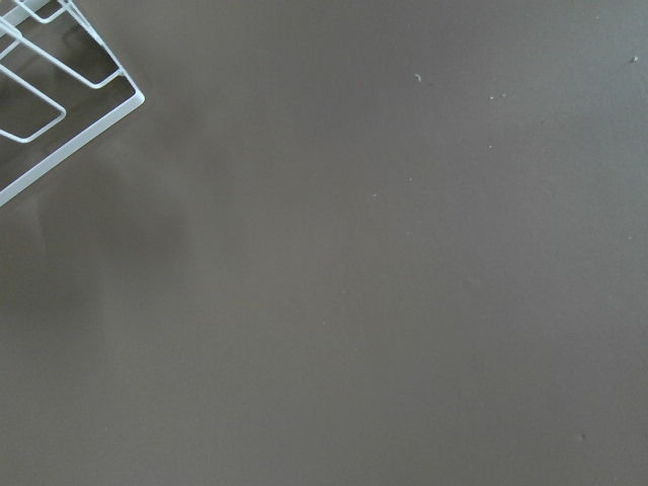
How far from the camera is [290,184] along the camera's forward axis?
37.7 centimetres

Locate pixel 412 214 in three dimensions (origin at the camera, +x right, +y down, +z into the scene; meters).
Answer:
(0.069, -0.025, 0.370)

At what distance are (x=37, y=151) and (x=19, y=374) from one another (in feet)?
0.588

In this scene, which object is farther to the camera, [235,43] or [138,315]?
[235,43]

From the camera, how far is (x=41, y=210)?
382 mm

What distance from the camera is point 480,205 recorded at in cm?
36.9

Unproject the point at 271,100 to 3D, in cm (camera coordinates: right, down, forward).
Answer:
(-4.3, -11.9, 38.6)

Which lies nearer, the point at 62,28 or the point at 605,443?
the point at 605,443

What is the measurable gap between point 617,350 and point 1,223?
492 millimetres

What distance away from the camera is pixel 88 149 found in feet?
1.269

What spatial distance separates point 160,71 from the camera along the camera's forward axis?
15.48 inches

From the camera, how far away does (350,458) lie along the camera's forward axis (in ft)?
1.145

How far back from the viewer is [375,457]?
0.348 meters

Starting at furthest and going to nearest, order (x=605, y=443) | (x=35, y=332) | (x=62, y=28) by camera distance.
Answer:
(x=62, y=28) > (x=35, y=332) > (x=605, y=443)

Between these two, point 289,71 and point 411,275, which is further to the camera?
point 289,71

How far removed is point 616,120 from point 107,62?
0.418 metres

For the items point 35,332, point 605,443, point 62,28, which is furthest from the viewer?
point 62,28

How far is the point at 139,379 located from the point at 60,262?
0.371 ft

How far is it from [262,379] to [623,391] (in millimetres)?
269

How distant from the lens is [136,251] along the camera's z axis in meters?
0.374

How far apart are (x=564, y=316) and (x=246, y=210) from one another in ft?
0.846

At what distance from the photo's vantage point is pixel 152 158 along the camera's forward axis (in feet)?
1.259

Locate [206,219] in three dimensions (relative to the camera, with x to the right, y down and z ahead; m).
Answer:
(-0.094, -0.021, 0.376)
